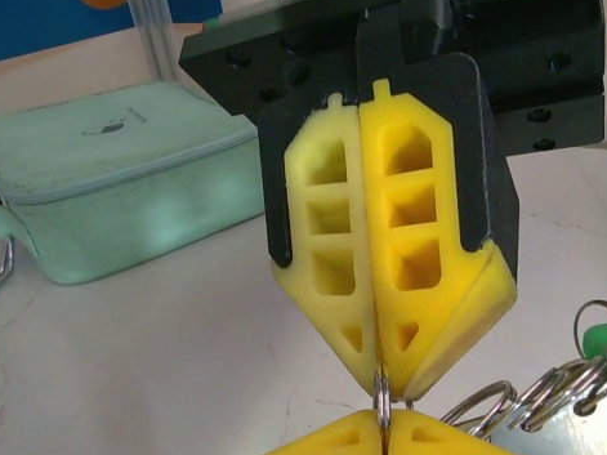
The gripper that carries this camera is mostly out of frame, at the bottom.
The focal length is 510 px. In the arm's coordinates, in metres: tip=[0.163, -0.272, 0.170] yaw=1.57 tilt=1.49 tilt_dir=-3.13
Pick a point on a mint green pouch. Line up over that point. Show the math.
Mint green pouch: at (110, 179)
Going straight down, the gripper lands: below the image
Error right in the image ≈ -0.218 m
Error up in the image ≈ 0.301 m
Image right, in the arm's axes = (cos(yaw), sin(yaw)) = (cos(1.57), sin(1.57)) = (0.001, 1.000)
Image up, in the arm's axes = (-sin(yaw), cos(yaw)) = (-1.000, 0.001)
Move = error right × image right + error up × image up = -0.218 × (0.001, 1.000) + 0.301 × (-1.000, 0.001) = (-0.301, -0.218) m
Goal = tip + move = (0.163, -0.272) + (-0.301, -0.218) = (-0.138, -0.490) m
Length of the move = √((-0.301)² + (-0.218)²) = 0.372 m
Lined up already (within 0.02 m)? 0.372 ≥ 0.02, so no
